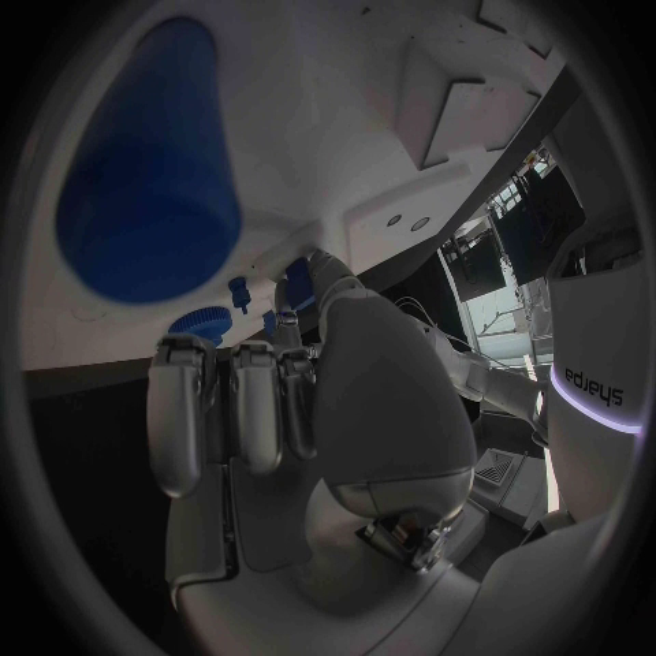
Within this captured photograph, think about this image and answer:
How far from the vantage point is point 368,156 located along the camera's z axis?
74 millimetres

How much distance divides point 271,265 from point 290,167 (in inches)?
2.48

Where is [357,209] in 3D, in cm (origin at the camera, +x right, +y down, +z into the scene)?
(2.3, -6.4, 11.4)

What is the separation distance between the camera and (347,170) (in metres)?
0.078

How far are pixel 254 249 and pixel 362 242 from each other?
0.094 metres

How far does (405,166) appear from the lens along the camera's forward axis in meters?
0.089

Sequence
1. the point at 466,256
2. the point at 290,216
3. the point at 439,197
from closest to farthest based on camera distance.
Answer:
the point at 290,216 < the point at 439,197 < the point at 466,256

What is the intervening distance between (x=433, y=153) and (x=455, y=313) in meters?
1.464

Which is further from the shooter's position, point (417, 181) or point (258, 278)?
point (258, 278)

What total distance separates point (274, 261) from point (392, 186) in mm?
90

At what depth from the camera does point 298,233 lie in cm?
11.3

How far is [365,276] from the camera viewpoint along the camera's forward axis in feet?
1.026

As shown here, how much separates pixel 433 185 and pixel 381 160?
62 millimetres

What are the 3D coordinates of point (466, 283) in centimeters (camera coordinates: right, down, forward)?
(119.2, -29.0, 124.3)

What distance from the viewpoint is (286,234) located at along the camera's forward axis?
109mm

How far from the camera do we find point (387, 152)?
74 millimetres

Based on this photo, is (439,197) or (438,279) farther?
(438,279)

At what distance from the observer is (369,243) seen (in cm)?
16.5

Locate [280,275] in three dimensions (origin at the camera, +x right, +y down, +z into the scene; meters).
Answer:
(-0.033, -0.032, 0.137)

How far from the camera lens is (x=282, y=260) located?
0.120 meters

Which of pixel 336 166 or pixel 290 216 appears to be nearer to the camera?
pixel 336 166

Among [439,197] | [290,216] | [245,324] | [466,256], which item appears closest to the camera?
[290,216]
